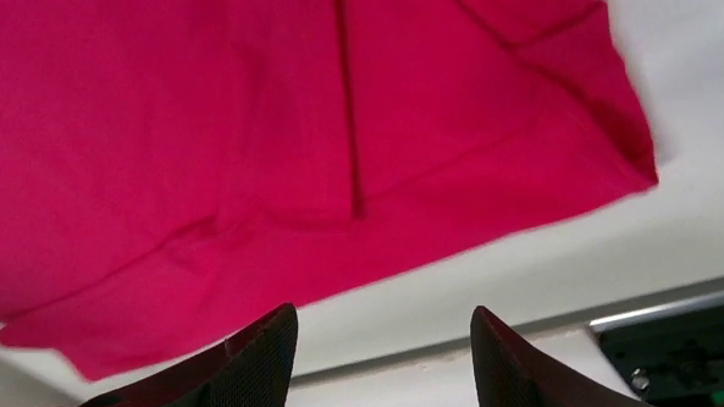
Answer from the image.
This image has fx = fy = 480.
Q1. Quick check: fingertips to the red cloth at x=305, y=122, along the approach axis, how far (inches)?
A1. approximately 4.6 in

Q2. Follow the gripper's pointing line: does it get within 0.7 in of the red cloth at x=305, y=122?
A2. no

